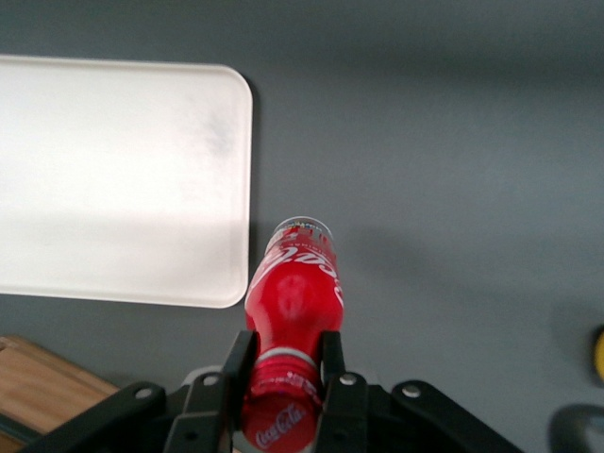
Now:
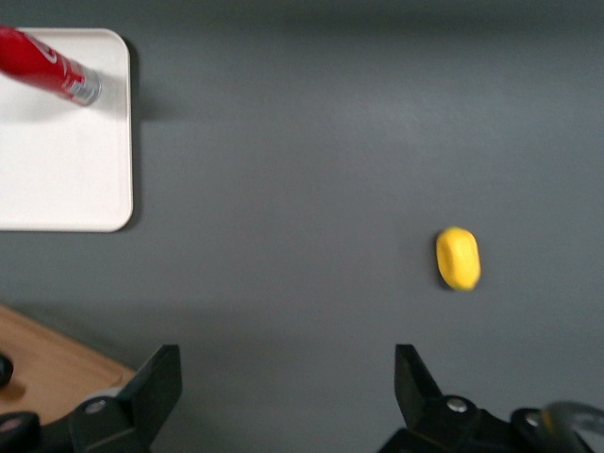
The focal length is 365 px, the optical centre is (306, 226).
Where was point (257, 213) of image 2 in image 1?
[393, 295]
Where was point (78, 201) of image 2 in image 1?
[182, 270]
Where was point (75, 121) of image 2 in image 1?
[181, 176]
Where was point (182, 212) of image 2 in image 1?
hidden
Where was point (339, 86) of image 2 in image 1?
[509, 150]
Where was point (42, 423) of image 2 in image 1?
on the gripper
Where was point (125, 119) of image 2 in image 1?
[244, 177]
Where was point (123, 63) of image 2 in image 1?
[243, 109]
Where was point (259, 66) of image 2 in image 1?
[412, 120]
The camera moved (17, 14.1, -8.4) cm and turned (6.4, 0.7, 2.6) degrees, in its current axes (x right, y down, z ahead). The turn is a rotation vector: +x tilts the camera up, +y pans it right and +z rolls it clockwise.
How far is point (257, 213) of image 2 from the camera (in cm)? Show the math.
Match in image 1: (393, 295)
Lens distortion: small
Without the rotation = (393, 295) rotated by (-6.4, -0.7, -2.6) degrees = (395, 334)
Parallax in x = 395 - 257 = 138 px
Pixels from centre = 395 - 306 = 89 px
Depth = (focal length * move right - pixels from centre * move ahead) / parallax = (365 * 17 - 89 * (-8.4)) / 138 = (6205 - (-747.6)) / 138 = 6952.6 / 138 = 50.4 cm
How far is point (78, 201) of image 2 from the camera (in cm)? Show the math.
Match in image 1: (182, 270)
Lens distortion: small
Without the rotation = (182, 270) rotated by (-6.4, -0.7, -2.6) degrees = (177, 318)
Parallax in y = 318 - 201 = 117 px
Pixels from centre = 318 - 226 = 92 px
Depth = (focal length * move down - pixels from centre * move ahead) / parallax = (365 * 14.1 - 92 * (-8.4)) / 117 = (5146.5 - (-772.8)) / 117 = 5919.3 / 117 = 50.6 cm
